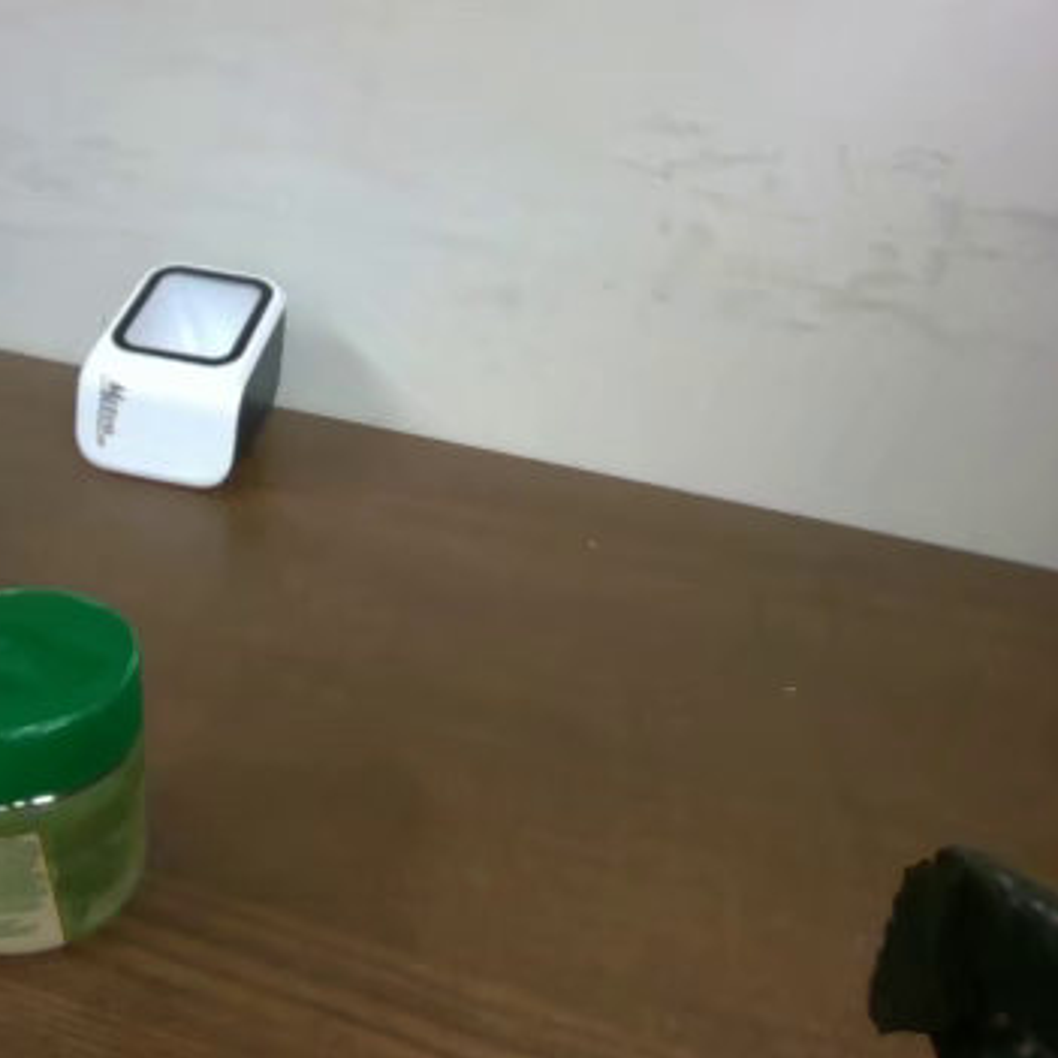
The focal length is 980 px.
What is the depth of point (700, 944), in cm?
31.2
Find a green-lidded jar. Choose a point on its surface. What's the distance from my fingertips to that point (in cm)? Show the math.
Where the fingertips would meet: pixel (399, 898), depth ≈ 9.5 cm
Green-lidded jar: pixel (10, 667), depth ≈ 25.8 cm
Ahead = object depth − fingertip depth = 25.8 − 9.5 = 16.3 cm
Right of the fingertips ≈ -10.3 cm
Down from the fingertips ≈ -0.1 cm
Total distance = √(ahead² + right² + down²) = √(16.3² + (-10.3)² + (-0.1)²) = 19.3 cm
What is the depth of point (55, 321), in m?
0.67
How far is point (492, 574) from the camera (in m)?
0.50
